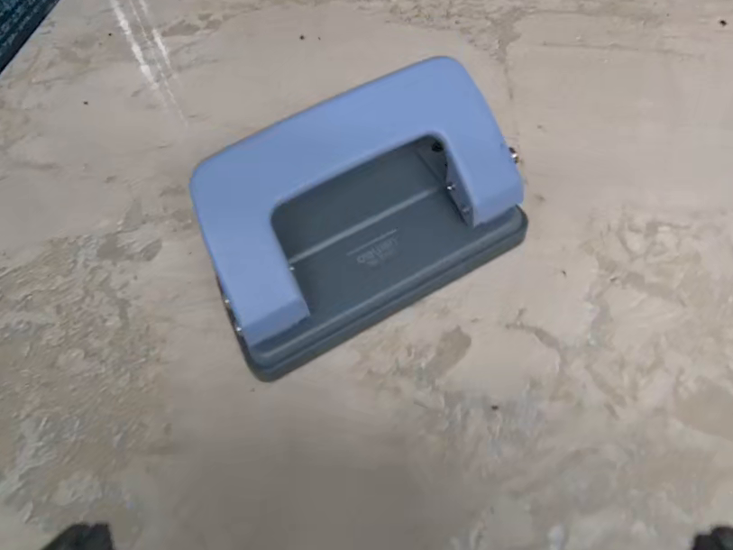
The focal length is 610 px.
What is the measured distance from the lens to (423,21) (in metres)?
0.291

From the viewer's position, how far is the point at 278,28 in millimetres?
303

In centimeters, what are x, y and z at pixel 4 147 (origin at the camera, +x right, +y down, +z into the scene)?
(-16.0, -5.5, 27.7)

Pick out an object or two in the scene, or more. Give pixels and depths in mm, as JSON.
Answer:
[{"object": "grey-blue hole punch", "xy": [353, 212], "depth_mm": 210}]

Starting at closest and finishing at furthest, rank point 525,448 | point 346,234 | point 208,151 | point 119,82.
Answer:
point 525,448, point 346,234, point 208,151, point 119,82

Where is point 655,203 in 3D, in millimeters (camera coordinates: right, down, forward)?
(106, -25, 214)

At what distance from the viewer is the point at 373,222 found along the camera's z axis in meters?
0.208

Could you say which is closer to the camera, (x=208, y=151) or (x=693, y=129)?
(x=693, y=129)

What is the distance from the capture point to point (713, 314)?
0.617ft

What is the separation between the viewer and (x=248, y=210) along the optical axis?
0.588 feet

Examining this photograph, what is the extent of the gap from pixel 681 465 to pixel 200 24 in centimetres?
28.5

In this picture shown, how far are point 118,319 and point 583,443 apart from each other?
0.157 metres

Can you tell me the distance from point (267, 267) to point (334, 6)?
182 mm

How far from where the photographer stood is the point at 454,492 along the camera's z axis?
172 mm

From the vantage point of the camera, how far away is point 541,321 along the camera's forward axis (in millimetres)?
195

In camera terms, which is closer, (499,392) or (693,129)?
(499,392)

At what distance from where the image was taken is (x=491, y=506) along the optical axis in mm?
168

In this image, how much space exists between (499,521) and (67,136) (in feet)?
0.769
